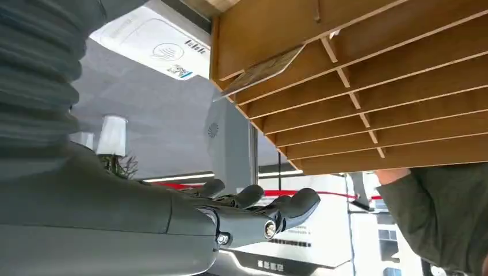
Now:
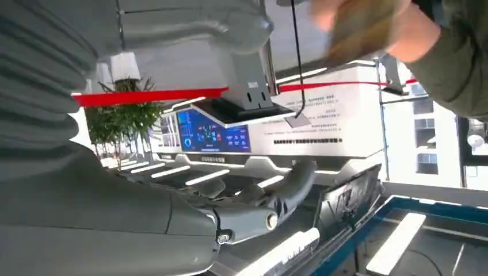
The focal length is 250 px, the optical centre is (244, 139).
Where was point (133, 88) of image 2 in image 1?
[114, 164]
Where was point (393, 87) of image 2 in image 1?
[360, 201]
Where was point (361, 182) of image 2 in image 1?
out of view
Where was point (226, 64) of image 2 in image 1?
[219, 168]
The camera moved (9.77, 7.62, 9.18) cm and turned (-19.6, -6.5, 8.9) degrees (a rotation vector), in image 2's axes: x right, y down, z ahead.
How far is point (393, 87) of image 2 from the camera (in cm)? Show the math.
Same point in image 1: (360, 201)
Lens distortion: small
With the camera's turn undone = (360, 201) rotated by (19.6, 6.5, -8.9) degrees = (397, 94)
Parallax in y = 94 - 87 = 7 px, too small to triangulate
Depth by eye: about 293.4 cm
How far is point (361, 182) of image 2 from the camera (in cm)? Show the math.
Same point in image 1: out of view, so can't triangulate
Depth by eye: about 304.0 cm
